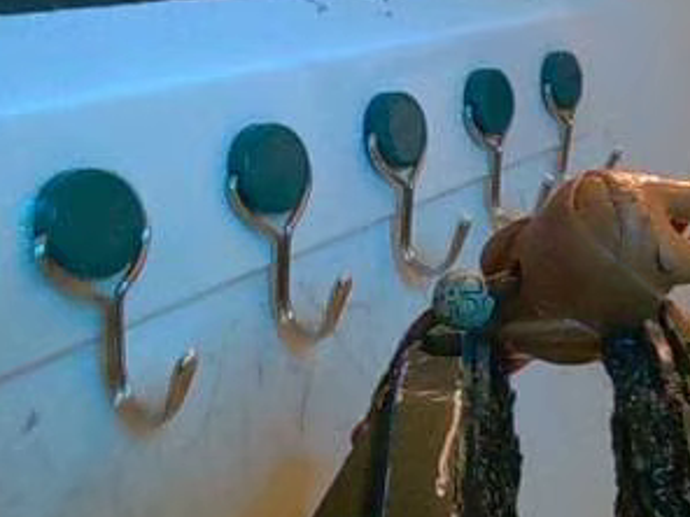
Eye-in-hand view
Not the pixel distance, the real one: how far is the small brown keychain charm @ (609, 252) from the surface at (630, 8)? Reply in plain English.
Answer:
Estimated: 22.2 cm.
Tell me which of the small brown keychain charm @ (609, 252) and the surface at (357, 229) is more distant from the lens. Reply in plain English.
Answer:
The surface at (357, 229) lies farther out.
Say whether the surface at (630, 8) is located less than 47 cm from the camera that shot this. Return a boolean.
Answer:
True
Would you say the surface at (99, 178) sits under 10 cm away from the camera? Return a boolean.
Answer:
False
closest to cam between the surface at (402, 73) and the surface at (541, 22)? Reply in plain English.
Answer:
That would be the surface at (402, 73).
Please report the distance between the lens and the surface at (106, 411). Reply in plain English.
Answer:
It's 14.3 cm away.
